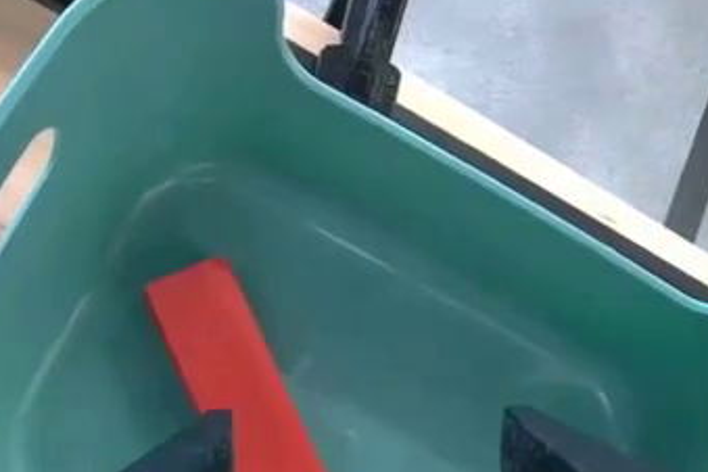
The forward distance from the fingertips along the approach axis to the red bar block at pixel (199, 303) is 8cm.
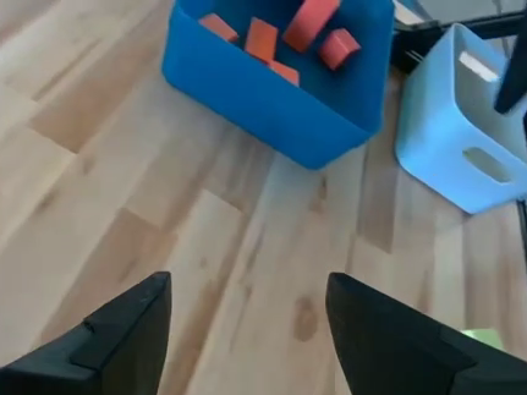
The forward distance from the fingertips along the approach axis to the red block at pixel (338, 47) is 38cm.
